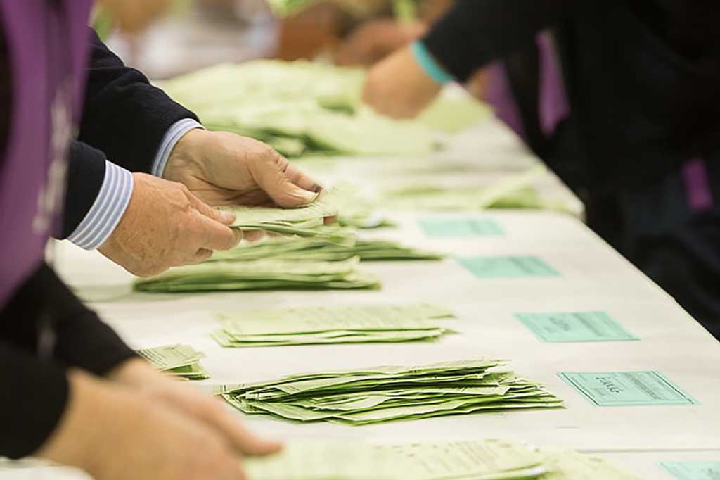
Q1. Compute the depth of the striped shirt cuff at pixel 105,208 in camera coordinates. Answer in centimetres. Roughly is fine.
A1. 131 centimetres

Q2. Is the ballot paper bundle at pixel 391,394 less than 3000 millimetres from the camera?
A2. yes

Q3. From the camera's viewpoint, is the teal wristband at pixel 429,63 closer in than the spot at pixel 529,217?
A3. no

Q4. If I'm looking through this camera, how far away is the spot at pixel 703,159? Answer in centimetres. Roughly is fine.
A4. 202 centimetres

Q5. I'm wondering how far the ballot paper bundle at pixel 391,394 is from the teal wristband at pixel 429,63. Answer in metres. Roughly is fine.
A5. 0.94 metres

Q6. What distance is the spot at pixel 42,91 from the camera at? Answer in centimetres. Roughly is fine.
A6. 102 centimetres

